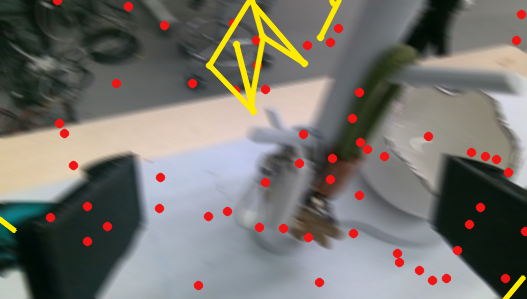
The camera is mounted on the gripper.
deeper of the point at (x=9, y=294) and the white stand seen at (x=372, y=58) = point at (x=9, y=294)
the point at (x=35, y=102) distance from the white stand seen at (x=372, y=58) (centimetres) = 127.8
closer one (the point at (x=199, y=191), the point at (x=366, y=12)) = point at (x=366, y=12)
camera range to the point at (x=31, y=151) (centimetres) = 30.6
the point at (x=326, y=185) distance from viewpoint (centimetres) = 18.1
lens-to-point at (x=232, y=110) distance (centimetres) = 38.2
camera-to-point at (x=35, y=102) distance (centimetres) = 106.3
